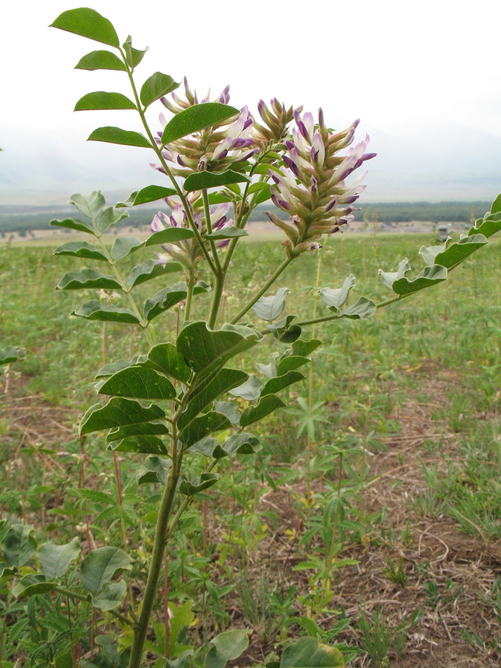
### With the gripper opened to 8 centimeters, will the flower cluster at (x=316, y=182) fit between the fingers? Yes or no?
Yes

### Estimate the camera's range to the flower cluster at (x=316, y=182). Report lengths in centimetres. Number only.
26.1

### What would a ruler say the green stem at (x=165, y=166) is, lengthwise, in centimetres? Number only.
10.4

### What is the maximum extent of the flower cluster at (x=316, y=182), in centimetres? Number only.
6.5

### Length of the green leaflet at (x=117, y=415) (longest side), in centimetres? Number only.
3.2

